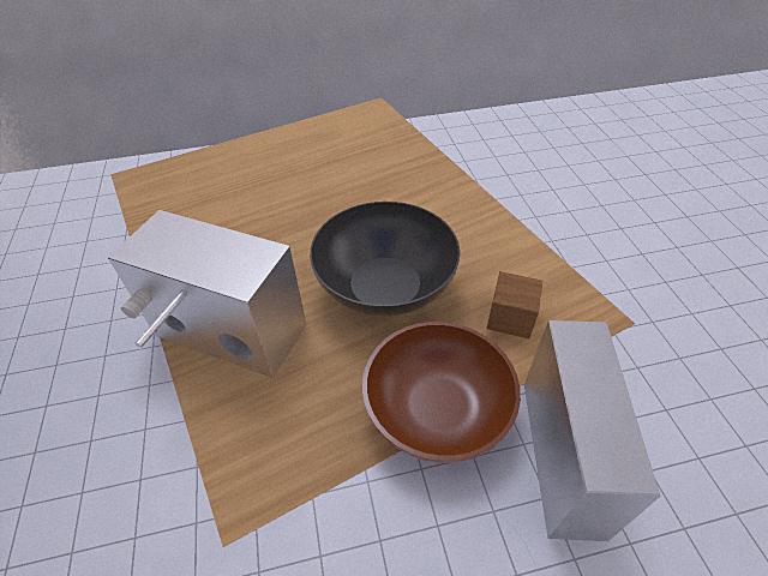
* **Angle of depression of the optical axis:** 48 deg
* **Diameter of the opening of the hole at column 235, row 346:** 27 mm
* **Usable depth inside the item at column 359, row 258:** 39 mm
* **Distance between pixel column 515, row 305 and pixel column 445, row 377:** 73 mm
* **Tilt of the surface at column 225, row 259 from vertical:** 90 deg
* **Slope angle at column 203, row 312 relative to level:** 90 deg
